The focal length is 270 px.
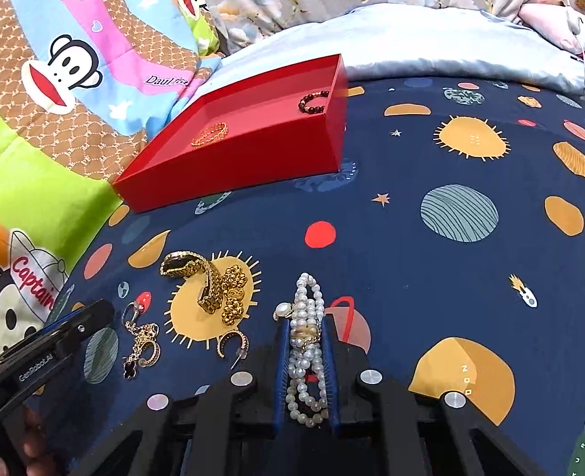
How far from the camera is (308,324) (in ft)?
0.366

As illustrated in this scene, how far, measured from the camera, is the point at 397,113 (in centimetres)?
24.7

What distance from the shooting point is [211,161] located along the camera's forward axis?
8.39 inches

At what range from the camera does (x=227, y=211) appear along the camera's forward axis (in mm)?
217

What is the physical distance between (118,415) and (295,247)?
0.162 metres

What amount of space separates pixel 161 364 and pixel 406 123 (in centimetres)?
27.6

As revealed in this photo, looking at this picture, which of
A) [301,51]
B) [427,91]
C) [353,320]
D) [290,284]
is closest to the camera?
[353,320]

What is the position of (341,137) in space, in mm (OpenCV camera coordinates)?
(41, -86, 222)

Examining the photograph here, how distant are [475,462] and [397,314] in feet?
0.279

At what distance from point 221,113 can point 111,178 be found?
20.7 cm

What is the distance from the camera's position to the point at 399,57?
31.0 cm

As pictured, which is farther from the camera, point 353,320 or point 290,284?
point 290,284

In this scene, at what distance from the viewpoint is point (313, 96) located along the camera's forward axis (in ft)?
1.110

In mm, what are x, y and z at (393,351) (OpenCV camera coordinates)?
(44, 49, 106)

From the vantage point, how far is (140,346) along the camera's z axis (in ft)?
0.502

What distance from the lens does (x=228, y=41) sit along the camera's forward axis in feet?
2.963
